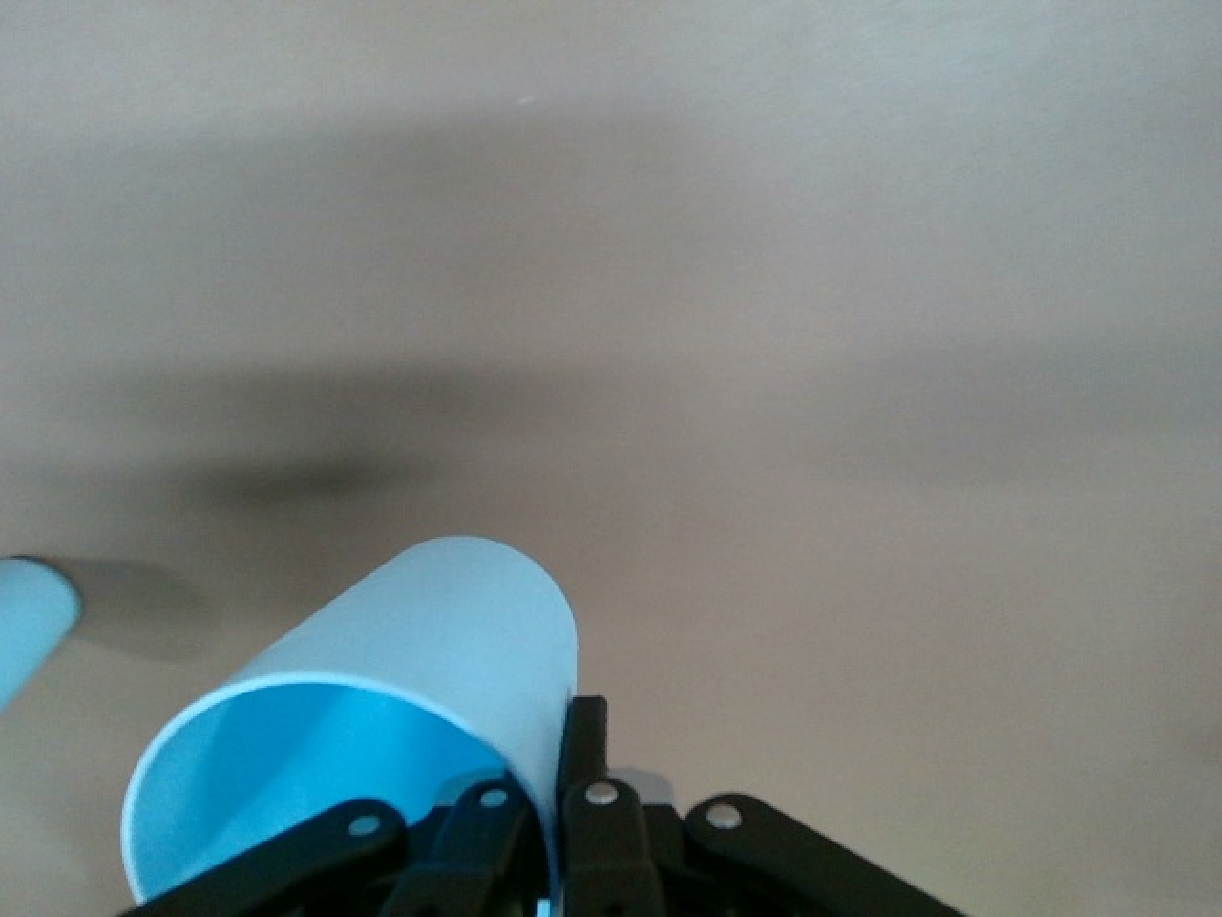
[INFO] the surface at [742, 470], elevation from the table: 0 centimetres
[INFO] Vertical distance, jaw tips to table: 23 centimetres
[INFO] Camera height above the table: 35 centimetres
